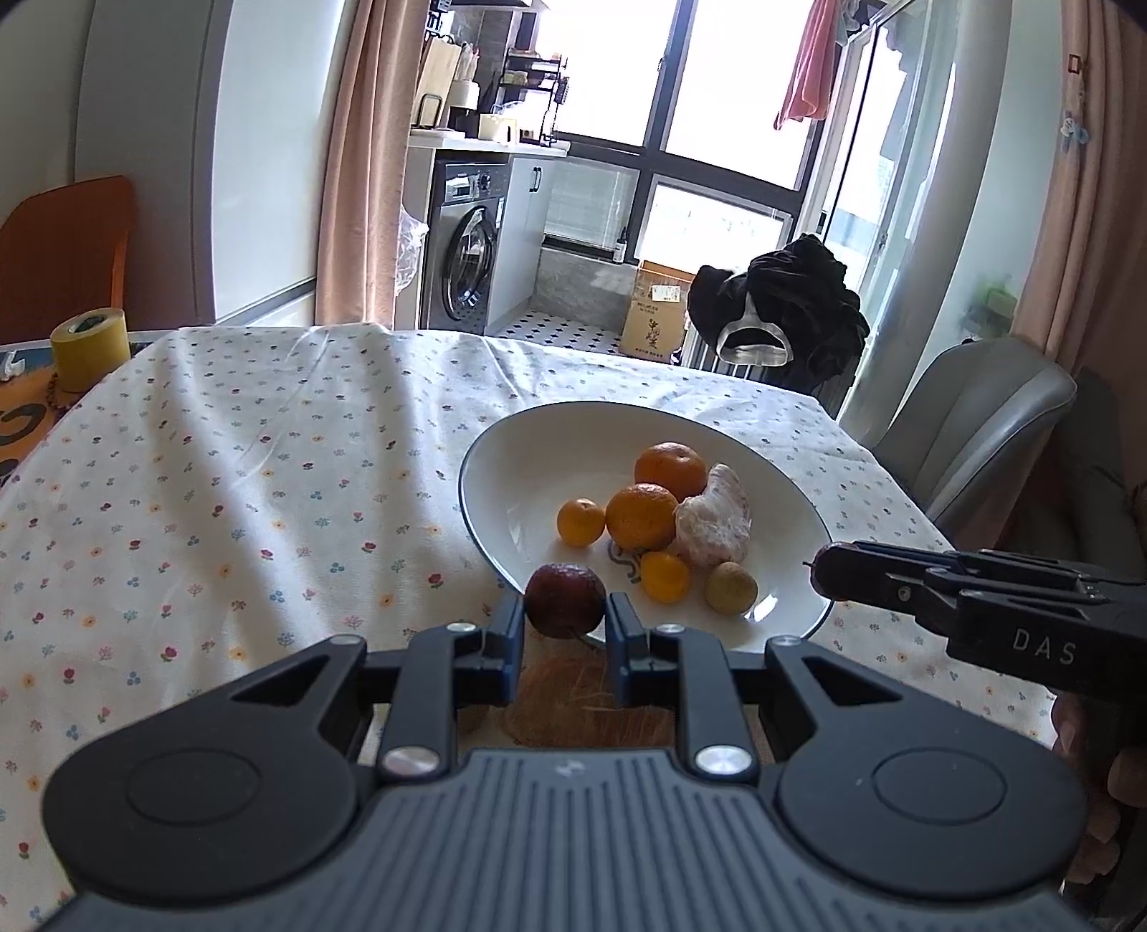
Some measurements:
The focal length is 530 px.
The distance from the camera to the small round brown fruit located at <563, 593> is 14.5 cm.
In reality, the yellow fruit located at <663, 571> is 2.5 cm wide.
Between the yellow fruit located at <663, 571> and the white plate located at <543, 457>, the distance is 10.4 cm.
